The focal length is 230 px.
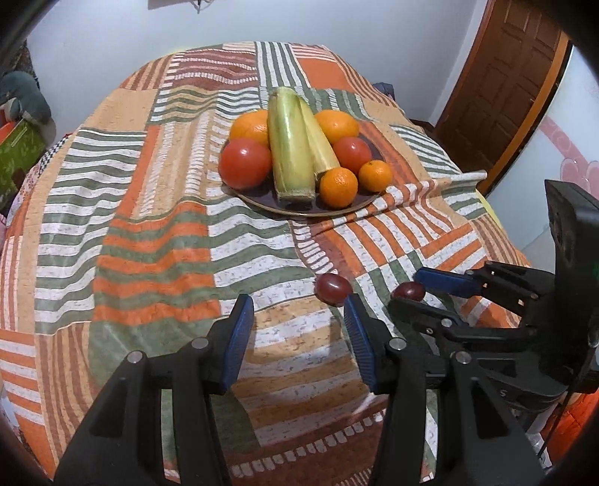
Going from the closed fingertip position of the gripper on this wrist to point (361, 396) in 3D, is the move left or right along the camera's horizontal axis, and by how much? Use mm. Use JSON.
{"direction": "right", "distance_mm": 36}

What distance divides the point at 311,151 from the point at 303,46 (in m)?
0.58

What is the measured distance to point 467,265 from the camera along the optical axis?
201 mm

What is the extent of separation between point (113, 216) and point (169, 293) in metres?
0.12

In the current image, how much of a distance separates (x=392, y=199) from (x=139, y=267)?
25.1 centimetres

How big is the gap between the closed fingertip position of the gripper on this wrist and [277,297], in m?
0.03

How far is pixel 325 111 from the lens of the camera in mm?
253

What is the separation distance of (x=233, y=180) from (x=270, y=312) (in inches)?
4.66

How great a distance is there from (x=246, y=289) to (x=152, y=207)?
5.57 inches

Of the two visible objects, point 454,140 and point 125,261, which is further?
point 454,140

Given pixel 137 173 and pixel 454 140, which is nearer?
pixel 137 173

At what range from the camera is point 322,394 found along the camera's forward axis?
0.373ft

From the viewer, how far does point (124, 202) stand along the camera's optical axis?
0.648ft

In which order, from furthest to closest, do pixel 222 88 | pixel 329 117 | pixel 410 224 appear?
1. pixel 222 88
2. pixel 329 117
3. pixel 410 224

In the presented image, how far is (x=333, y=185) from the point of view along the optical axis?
0.19 metres

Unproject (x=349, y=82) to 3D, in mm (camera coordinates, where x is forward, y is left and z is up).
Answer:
(460, -122, 391)

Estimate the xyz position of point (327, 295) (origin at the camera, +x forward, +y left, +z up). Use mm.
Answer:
(155, -19, -38)

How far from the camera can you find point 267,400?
11.3 centimetres

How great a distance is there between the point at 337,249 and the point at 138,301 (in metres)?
0.17

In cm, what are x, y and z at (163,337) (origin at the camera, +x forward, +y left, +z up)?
(13.0, 9.6, -6.7)

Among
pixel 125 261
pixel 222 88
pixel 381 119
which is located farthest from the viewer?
pixel 381 119

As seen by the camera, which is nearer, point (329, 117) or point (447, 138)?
point (329, 117)

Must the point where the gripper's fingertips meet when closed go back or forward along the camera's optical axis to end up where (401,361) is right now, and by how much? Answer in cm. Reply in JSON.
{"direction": "back", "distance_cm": 6.7}

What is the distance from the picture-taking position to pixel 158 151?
10.11 inches

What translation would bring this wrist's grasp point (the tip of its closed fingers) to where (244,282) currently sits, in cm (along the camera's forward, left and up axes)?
(3.4, 4.1, 0.5)

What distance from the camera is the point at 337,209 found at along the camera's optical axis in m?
0.21

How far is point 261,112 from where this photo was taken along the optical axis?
0.22 meters
